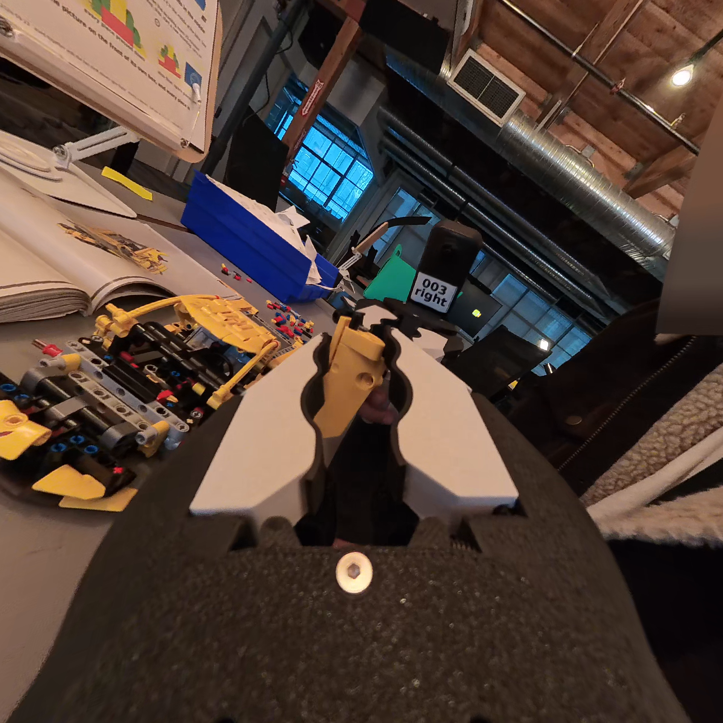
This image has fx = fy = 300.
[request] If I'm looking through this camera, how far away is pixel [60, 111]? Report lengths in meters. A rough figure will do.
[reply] 2.81 m
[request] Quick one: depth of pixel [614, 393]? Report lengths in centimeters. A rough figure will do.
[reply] 29 cm
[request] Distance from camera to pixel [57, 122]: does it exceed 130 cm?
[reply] Yes
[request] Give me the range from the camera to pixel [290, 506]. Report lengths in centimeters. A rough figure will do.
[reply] 7 cm
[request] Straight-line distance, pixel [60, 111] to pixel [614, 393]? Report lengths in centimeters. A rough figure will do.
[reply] 460 cm
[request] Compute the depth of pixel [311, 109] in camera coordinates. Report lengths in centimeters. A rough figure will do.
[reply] 384 cm
